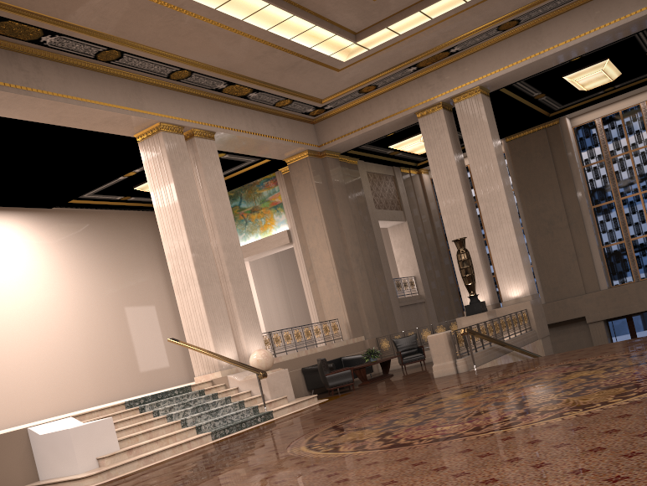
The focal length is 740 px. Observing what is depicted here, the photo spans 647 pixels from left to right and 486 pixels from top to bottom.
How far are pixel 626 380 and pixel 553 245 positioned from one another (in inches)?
688

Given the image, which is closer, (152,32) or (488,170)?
(152,32)

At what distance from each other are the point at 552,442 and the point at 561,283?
65.4 feet

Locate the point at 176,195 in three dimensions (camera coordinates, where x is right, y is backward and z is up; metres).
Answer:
(-3.04, -15.46, 0.96)

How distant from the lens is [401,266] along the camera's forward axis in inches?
990

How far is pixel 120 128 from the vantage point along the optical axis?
1535cm

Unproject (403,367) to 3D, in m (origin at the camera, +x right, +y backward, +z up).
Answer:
(2.16, -19.74, -3.35)

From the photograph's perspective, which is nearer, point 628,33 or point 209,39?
point 209,39

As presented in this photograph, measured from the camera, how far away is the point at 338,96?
19744 millimetres

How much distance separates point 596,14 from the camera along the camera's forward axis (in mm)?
17328

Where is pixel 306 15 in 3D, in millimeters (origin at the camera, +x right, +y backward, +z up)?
(-331, -15029, 4344)

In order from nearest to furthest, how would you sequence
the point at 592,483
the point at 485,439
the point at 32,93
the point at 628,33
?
the point at 592,483, the point at 485,439, the point at 32,93, the point at 628,33

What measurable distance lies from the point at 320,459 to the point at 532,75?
47.5 feet

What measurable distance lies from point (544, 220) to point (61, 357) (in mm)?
15634

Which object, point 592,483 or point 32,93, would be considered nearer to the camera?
point 592,483

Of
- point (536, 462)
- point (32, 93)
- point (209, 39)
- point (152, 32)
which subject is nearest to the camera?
point (536, 462)

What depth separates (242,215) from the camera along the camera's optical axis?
2268 cm

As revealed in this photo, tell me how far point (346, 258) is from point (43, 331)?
8266 millimetres

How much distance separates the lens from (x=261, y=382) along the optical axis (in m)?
14.4

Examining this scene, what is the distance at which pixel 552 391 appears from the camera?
810 centimetres

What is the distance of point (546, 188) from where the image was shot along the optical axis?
80.7 feet

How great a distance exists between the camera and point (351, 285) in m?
20.7

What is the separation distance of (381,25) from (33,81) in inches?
287
